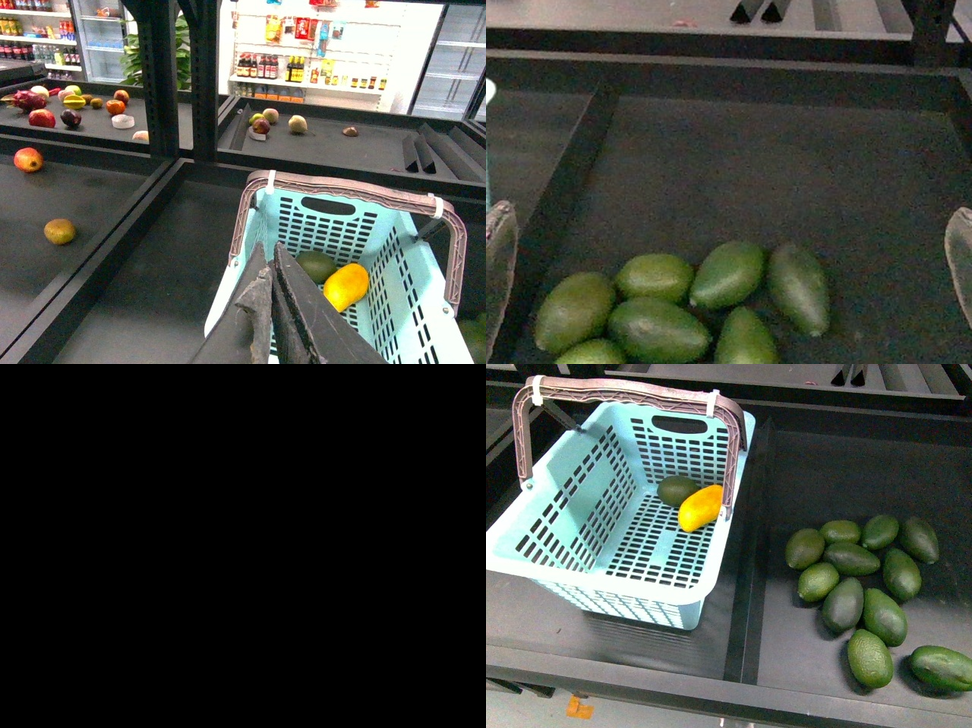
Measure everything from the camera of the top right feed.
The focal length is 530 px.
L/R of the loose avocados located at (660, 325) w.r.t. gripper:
Left
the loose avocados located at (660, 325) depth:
488 mm
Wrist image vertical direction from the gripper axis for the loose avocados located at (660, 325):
Down
